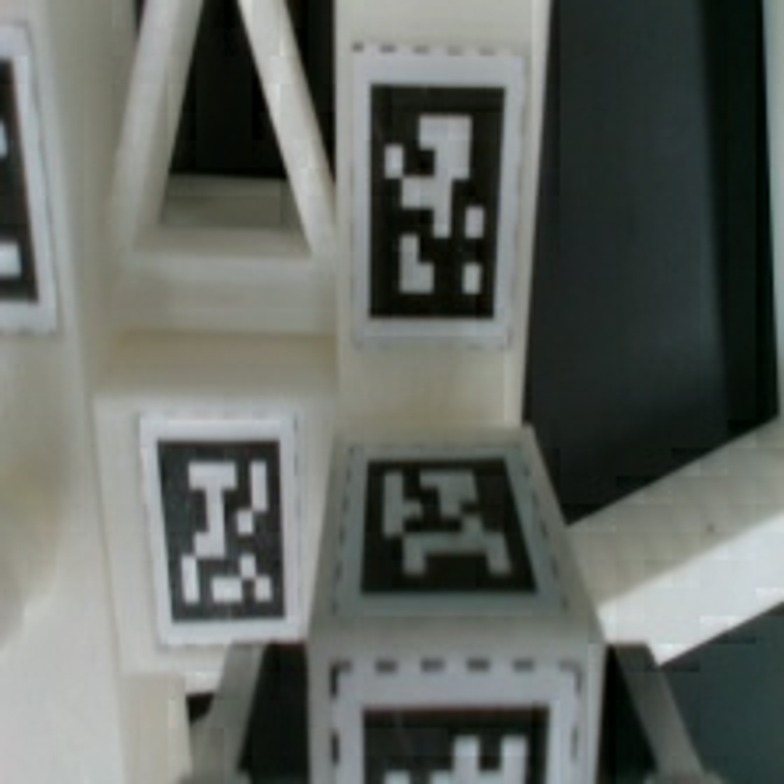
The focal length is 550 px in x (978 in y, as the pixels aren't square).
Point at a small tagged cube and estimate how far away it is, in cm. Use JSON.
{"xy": [222, 505], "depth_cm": 10.4}
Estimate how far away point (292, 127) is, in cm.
10.4
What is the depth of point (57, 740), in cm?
11.2
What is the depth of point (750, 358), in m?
0.195
